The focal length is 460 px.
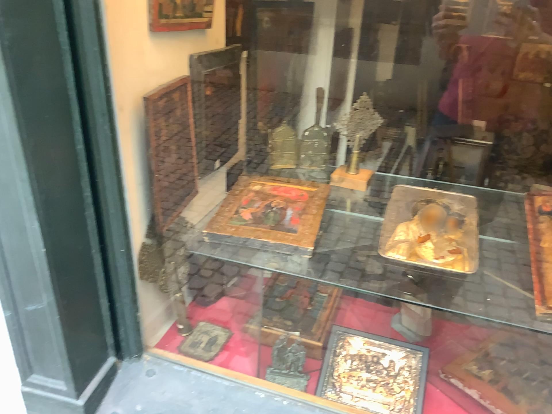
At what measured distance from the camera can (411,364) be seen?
3.96 ft

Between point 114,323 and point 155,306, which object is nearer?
point 114,323

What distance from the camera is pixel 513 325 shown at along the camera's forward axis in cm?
93

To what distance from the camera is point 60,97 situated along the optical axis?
0.89 metres

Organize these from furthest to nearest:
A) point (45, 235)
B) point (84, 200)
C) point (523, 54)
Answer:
point (84, 200), point (45, 235), point (523, 54)

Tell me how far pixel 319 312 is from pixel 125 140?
61 centimetres

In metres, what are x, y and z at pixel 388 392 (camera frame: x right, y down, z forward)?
(0.30, 0.48, 1.19)

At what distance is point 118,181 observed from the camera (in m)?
1.08

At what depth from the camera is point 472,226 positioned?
844 millimetres

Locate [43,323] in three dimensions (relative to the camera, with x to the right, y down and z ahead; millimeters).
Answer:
(-530, 270, 1059)

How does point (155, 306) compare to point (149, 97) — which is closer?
point (149, 97)

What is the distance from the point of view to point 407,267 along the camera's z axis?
3.43 ft

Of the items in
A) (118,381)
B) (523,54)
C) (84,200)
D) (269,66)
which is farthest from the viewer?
(118,381)

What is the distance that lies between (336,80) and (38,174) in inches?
23.0

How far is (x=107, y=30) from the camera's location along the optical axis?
94 centimetres

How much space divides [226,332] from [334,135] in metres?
0.81

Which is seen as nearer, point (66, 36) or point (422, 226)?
point (66, 36)

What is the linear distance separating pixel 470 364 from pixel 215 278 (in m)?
0.76

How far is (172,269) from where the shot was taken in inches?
55.0

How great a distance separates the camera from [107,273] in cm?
114

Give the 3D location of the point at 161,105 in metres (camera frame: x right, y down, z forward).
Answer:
(-0.28, -0.26, 1.16)

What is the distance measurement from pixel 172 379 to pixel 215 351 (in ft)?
0.55

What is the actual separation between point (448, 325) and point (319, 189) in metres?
0.44
